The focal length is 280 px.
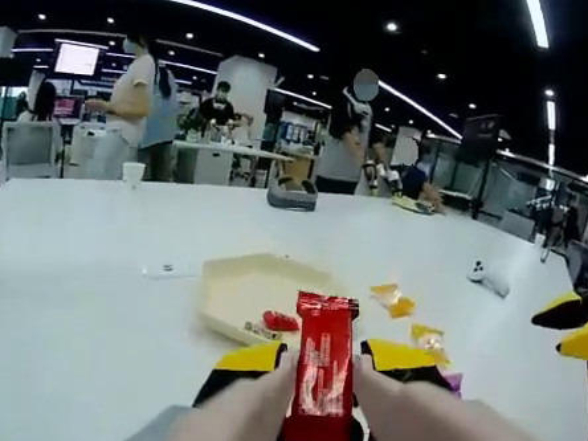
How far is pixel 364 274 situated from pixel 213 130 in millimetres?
3467

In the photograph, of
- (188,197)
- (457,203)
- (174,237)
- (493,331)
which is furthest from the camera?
(457,203)

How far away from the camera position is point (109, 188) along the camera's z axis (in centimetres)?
69.6

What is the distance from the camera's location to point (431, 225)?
1.115 metres

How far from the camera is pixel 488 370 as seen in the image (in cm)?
26.9

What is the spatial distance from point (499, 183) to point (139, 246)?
624.9cm

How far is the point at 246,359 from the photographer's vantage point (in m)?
0.092

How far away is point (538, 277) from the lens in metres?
0.671

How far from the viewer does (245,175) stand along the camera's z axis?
4501mm

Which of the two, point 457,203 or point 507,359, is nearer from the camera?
point 507,359

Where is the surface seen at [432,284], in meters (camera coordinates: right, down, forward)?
(0.288, 0.137, 0.528)

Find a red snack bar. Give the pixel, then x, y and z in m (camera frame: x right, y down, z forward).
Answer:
[321,371], at (0.011, 0.069, 0.114)

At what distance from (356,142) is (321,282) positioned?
1.478 meters

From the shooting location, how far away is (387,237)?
0.805 m

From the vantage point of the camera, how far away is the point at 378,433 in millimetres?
70

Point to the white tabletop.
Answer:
[56, 307]

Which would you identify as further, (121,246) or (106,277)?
(121,246)

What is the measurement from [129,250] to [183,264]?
0.338 ft

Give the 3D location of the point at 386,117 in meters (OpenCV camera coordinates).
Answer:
(1.796, -2.042, 5.055)
